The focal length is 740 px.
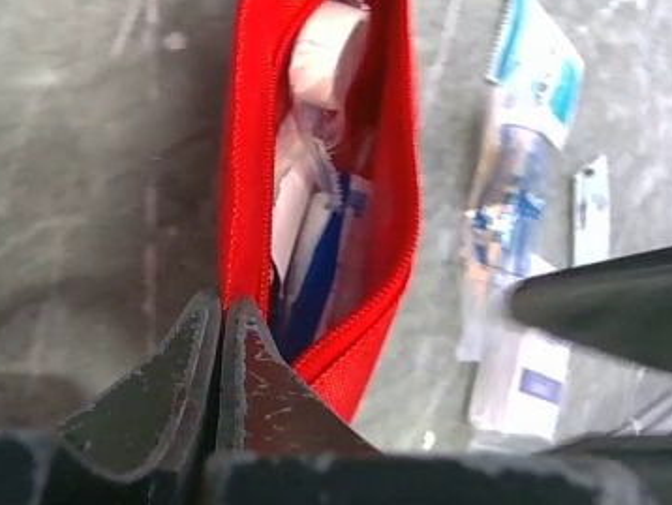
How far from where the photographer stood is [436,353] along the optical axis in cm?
37.6

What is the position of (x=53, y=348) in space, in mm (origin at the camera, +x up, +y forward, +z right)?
(-28, 210, -83)

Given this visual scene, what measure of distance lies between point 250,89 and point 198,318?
2.52 inches

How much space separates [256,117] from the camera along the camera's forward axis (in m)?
0.166

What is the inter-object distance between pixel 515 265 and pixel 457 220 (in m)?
0.040

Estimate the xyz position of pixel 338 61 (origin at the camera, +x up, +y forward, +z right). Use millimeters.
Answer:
(52, 199, 1)

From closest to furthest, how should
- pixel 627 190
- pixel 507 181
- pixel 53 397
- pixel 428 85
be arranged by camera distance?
pixel 53 397
pixel 428 85
pixel 507 181
pixel 627 190

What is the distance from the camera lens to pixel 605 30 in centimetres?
48.4

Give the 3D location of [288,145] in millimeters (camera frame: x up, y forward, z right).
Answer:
(29, 195, -13)

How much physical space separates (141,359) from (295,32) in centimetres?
11.5

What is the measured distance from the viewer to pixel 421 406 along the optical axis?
37.2 centimetres

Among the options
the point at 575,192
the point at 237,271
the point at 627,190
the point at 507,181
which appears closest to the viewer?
the point at 237,271

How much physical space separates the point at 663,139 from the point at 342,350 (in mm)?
510

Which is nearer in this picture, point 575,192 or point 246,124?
point 246,124

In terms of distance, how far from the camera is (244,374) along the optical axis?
10.0 cm

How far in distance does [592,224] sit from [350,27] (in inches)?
13.52

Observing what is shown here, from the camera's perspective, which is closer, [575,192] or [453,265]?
[453,265]

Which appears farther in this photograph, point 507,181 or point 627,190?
point 627,190

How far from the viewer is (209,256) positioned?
25.2cm

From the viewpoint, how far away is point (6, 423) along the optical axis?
7.94 inches

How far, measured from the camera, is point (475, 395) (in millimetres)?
404

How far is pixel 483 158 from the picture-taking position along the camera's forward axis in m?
0.367

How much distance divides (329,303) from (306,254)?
1.4 centimetres
